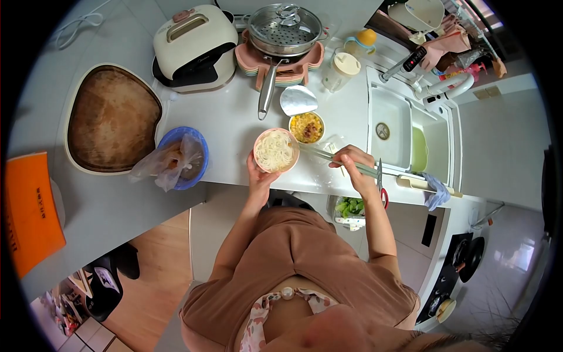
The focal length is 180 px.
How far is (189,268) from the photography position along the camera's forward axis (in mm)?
1283

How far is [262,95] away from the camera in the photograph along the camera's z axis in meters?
0.375

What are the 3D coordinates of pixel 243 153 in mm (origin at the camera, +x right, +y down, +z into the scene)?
(-116, -108, 536)

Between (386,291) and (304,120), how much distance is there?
47.0cm

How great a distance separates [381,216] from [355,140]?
1724 millimetres

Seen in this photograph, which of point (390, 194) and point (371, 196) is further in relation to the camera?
point (390, 194)

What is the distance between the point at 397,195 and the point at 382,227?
1.054ft

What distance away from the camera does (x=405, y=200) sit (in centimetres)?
60.9

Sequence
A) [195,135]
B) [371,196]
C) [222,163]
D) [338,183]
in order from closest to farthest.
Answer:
[371,196]
[195,135]
[222,163]
[338,183]

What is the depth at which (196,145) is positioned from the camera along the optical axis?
0.476 m

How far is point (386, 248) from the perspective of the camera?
370 millimetres

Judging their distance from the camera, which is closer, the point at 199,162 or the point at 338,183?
the point at 199,162

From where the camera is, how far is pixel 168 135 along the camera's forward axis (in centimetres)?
45.0

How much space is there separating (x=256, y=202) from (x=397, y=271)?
38.6 centimetres

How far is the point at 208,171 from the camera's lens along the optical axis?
1.643 ft

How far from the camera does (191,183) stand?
46.8 cm

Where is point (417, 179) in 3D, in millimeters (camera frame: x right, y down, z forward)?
(569, -41, 599)

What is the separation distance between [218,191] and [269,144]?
1.029 metres

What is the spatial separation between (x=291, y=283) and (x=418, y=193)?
0.671 meters

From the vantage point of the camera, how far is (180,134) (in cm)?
45.4

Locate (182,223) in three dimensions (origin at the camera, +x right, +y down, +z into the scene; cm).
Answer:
(-79.1, 27.7, 127.8)

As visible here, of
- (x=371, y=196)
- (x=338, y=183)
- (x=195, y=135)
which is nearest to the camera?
(x=371, y=196)

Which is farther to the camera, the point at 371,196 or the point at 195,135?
the point at 195,135
